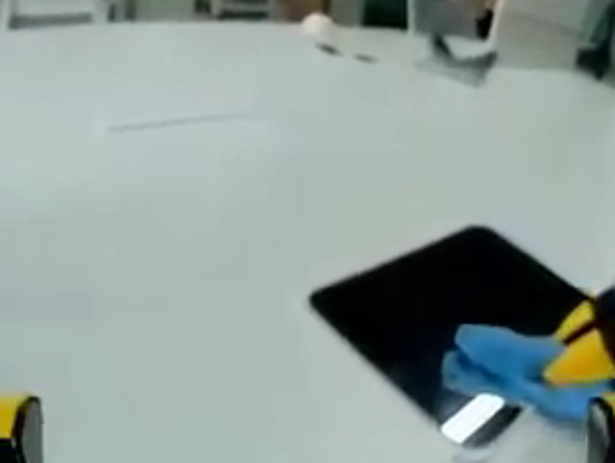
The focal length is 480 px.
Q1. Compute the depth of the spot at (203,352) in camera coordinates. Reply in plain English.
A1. It's 11.3 inches away.

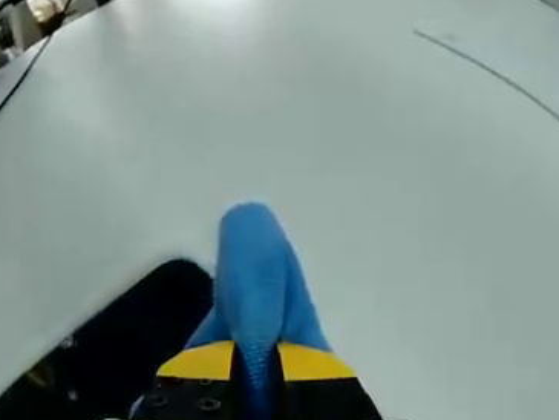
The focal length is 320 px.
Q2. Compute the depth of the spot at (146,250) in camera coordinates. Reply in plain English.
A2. It's 6.4 inches away.

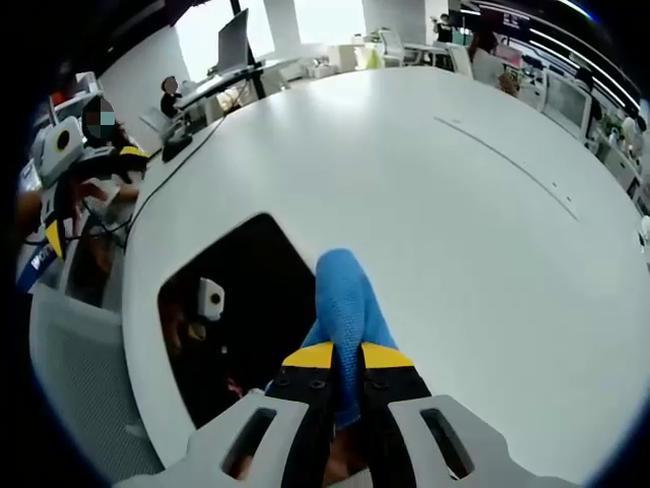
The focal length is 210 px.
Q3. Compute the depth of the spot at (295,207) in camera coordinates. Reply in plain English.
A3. It's 8.2 inches away.

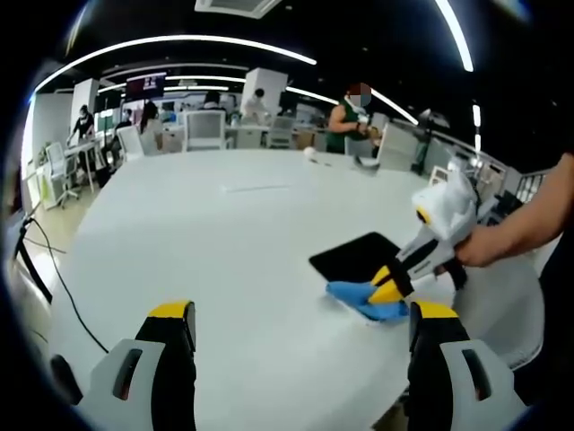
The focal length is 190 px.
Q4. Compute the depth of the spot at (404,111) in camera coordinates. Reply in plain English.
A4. It's 179.4 inches away.

